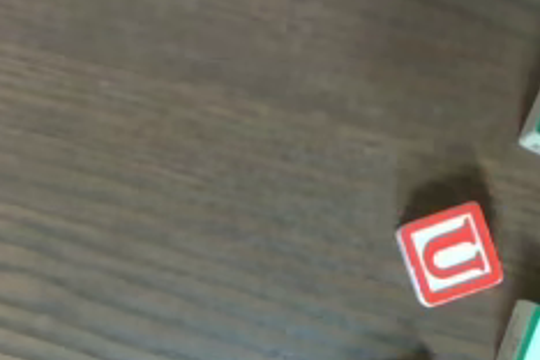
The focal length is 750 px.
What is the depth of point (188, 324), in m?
0.296
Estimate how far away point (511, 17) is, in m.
0.296
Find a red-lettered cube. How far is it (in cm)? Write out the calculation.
Pixel: (448, 255)
Endpoints: (436, 216), (463, 297)
Span in pixels = sqrt((463 - 436)^2 + (297 - 216)^2) = 85 px
Real span: about 3.0 cm
Depth = focal length * real span / span in pixels = 750 * 3.0 / 85 = 26.5 cm
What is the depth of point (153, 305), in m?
0.296
